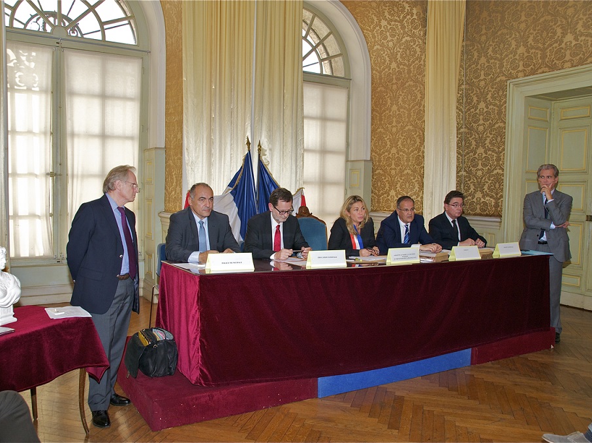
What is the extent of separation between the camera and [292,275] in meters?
3.10

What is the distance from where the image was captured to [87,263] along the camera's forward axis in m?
2.83

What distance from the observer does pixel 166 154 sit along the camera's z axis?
6142 millimetres

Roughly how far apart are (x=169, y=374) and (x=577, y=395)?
9.16 ft

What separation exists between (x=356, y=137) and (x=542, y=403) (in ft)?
17.1

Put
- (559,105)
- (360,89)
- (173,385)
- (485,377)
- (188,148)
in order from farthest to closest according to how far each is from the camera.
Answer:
(360,89)
(559,105)
(188,148)
(485,377)
(173,385)

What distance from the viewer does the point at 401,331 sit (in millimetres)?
3518

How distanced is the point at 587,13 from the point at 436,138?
2105 millimetres

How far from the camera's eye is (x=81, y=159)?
241 inches

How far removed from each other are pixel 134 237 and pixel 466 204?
5160mm

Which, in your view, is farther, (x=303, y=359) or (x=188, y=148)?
(x=188, y=148)

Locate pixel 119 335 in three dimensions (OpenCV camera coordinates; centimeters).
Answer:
(-110, 71, 305)

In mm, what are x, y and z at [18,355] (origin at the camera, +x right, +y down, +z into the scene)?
(-1247, 603, 2193)

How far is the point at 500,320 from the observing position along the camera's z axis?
4110mm

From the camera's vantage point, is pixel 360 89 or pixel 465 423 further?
pixel 360 89

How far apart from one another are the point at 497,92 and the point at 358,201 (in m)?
3.39

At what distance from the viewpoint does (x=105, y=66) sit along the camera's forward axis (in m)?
6.18

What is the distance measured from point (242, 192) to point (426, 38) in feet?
11.3

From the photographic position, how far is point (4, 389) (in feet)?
7.00

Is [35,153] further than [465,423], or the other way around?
[35,153]

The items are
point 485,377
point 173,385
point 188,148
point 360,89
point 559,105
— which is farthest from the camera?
point 360,89

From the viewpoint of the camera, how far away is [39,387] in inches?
134

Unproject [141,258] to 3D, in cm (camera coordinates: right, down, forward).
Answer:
(-209, 50, 664)
